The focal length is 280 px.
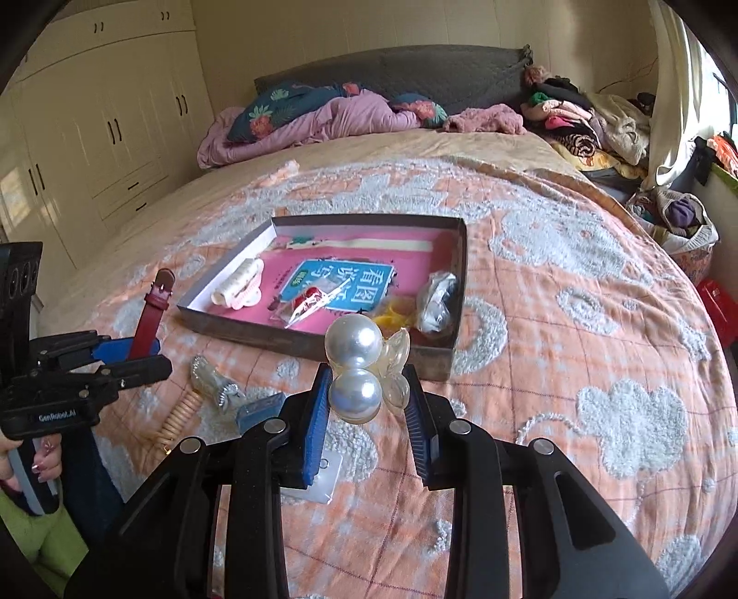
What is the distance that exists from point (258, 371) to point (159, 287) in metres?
0.131

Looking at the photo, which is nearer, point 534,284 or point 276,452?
point 276,452

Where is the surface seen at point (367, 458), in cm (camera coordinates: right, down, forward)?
(0.1, 11.2, 18.3)

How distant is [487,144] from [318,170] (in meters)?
0.658

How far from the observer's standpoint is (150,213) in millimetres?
1000

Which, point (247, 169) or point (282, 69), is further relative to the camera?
point (282, 69)

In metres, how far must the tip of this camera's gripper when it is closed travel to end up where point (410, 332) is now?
0.113

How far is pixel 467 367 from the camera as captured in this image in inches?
8.69

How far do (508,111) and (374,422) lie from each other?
1713 millimetres

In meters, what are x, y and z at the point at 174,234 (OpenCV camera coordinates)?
(-0.520, -0.183, 0.621)

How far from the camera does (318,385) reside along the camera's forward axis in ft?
0.345

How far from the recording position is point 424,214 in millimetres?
454

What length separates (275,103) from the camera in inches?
48.89

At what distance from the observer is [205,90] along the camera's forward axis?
1.950 m

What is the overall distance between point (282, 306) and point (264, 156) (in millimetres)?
1430

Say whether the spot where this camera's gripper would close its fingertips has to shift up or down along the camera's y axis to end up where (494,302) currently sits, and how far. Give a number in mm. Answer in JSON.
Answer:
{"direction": "up", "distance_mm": 36}

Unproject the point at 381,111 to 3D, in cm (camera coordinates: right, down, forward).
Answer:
(7.8, -100.4, 124.5)

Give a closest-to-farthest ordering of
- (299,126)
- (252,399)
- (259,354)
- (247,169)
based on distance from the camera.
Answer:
(252,399) < (259,354) < (247,169) < (299,126)

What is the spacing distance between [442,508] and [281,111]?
5.605 ft

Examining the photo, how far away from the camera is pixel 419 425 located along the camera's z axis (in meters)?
0.084

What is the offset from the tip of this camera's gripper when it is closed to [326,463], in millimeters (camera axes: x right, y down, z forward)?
(-29, 75, 43)

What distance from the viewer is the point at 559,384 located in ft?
0.607

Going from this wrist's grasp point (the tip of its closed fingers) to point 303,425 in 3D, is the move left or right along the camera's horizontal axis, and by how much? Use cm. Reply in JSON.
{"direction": "left", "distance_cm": 2.1}

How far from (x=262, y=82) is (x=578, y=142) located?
2388 millimetres

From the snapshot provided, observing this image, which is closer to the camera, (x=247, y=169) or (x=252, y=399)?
(x=252, y=399)

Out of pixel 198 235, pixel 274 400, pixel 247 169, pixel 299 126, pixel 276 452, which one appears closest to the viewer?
pixel 276 452

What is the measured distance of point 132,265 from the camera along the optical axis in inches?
20.81
